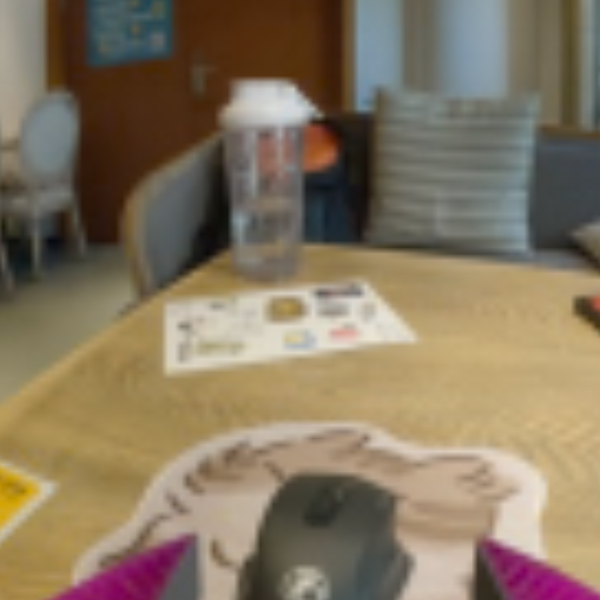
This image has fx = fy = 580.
The distance from the camera to the surface at column 300, row 115 is 0.59 m.
The distance from the camera to the surface at column 95, row 220 is 3.58 m.
The distance from the camera to the surface at column 365, row 181 is 1.55 m.
The distance from the camera to the surface at column 412, row 583 is 0.25 m.
The distance from the camera to the surface at column 273, row 9 is 2.77 m.
The distance from the camera to the surface at column 365, row 29 is 2.63 m.
The depth at the surface at column 16, row 201 is 3.01 m.
